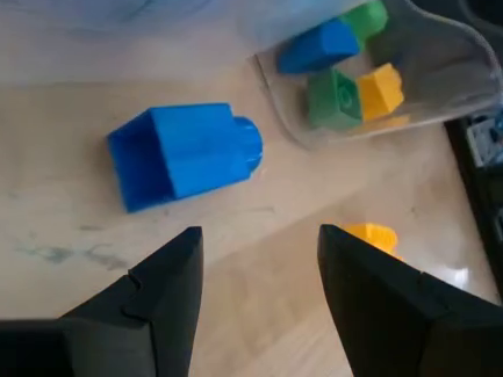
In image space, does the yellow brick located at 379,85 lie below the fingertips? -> no
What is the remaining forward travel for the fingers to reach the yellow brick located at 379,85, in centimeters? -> 16.1
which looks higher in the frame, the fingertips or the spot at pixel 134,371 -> the fingertips
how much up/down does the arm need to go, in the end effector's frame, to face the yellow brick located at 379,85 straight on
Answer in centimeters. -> 2.4 up
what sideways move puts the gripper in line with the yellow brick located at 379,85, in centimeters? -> 9.4 to the right
